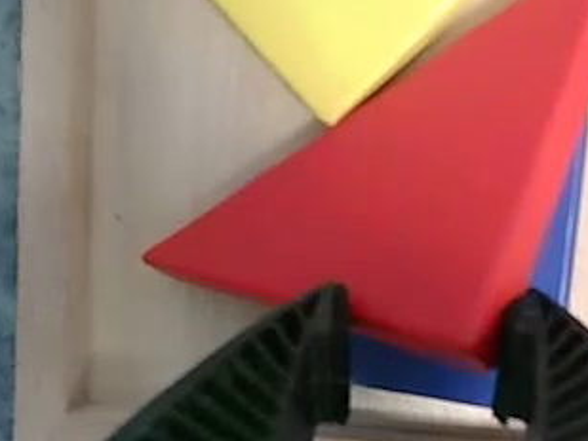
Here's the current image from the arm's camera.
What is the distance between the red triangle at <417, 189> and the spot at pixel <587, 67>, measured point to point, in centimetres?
~3.1 cm
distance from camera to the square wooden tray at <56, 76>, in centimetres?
~15.9 cm
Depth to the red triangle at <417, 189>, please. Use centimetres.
~12.5 cm
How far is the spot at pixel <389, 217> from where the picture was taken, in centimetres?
~12.6 cm
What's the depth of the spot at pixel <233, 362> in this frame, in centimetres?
~10.5 cm
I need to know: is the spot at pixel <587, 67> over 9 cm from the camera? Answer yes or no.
yes
